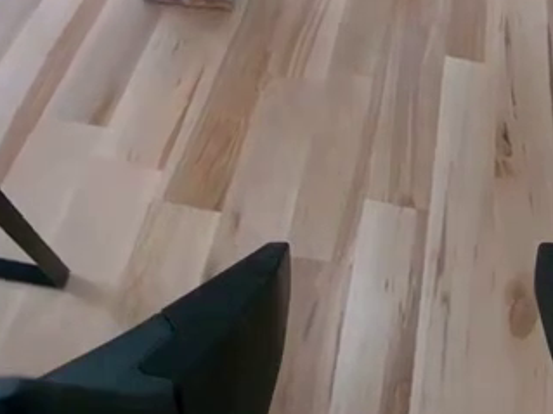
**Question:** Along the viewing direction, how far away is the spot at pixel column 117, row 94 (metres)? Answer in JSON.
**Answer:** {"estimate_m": 0.41}

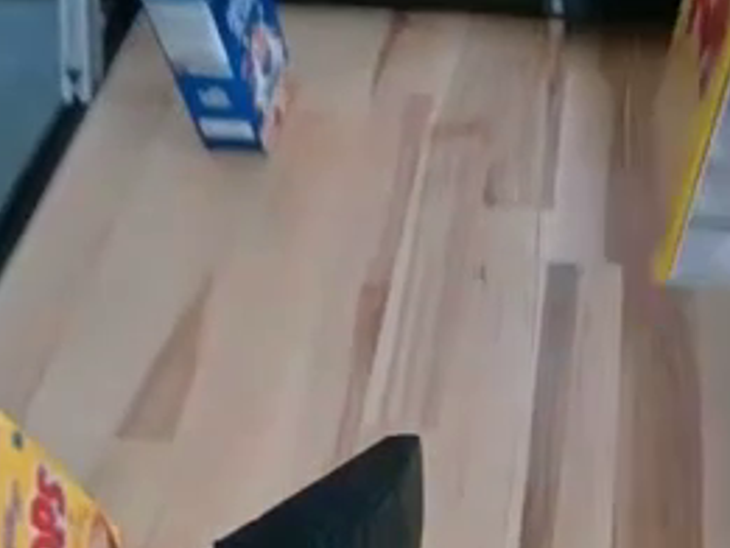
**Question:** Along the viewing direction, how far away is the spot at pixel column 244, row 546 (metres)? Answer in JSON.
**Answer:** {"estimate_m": 0.08}

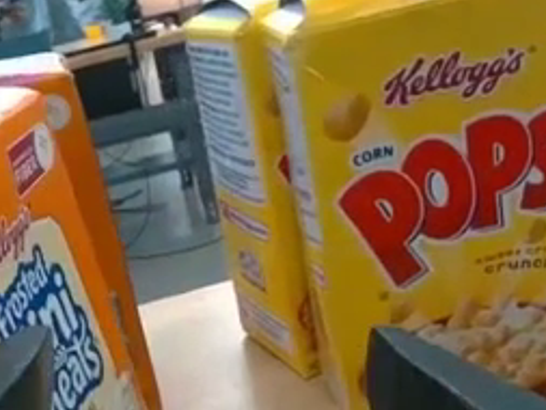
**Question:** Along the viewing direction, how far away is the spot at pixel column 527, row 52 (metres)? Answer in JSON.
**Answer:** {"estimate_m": 0.18}

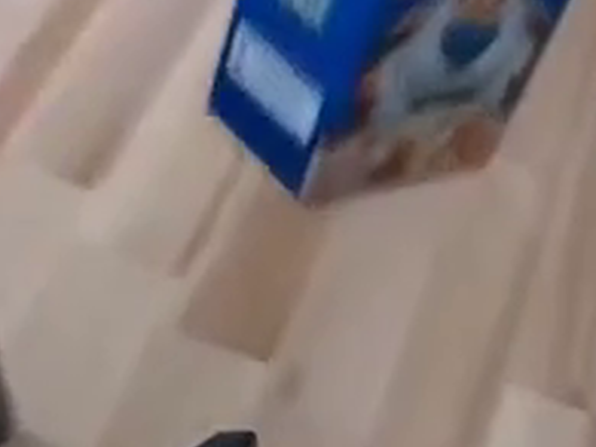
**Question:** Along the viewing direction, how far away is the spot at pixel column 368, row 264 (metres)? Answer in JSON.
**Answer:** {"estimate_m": 0.41}

